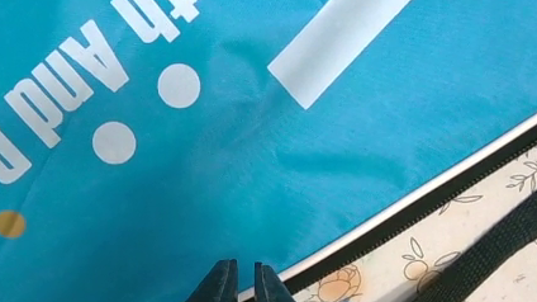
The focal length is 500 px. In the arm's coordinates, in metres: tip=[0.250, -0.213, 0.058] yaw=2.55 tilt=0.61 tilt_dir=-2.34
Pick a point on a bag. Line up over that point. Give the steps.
Bag: at (176, 89)
Going straight down, the gripper lands at: (237, 247)
Offset right in the image ~ -0.019 m
Offset up in the image ~ 0.053 m
Image right, in the arm's axes = (cos(yaw), sin(yaw)) = (cos(2.55), sin(2.55)) = (-0.830, 0.558)
Image up, in the arm's axes = (-sin(yaw), cos(yaw)) = (-0.558, -0.830)
Move = offset right * image right + offset up * image up = -0.019 * (-0.830, 0.558) + 0.053 * (-0.558, -0.830) = (-0.014, -0.055) m
Target = tip + move = (0.250, -0.213) + (-0.014, -0.055) = (0.236, -0.268) m
Length of the move = sqrt((-0.014)**2 + (-0.055)**2) = 0.057 m
Lined up before moving (within 0.02 m)? 0.057 >= 0.02, so no
